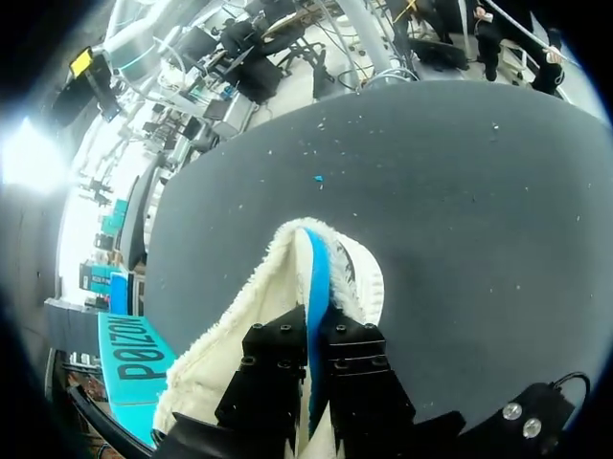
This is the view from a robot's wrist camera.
Question: Depth estimate for the spot at (336, 367), please. No need to be exact.
Answer: Somewhere near 69 mm.

Question: which is nearer, the spot at (307, 296) or the spot at (397, 133)
Answer: Going with the spot at (307, 296).

Question: camera to the shoe at pixel (245, 310) distance pls
No need to be exact.
Answer: The depth is 113 mm.

Question: Say whether the spot at (360, 347) is located less than 100 mm from the camera that shot this. (yes/no)
Answer: Yes.

Question: Which one is less deep in the scene, the spot at (353, 346) or the blue insole at pixel (316, 268)?
Answer: It's the spot at (353, 346).

Question: Camera-to-spot at (209, 156) range? No need to be exact.
Answer: Roughly 324 mm from the viewpoint.

Question: Let me know the depth of the spot at (454, 215). No need to be exact.
Answer: I'd estimate 112 mm.

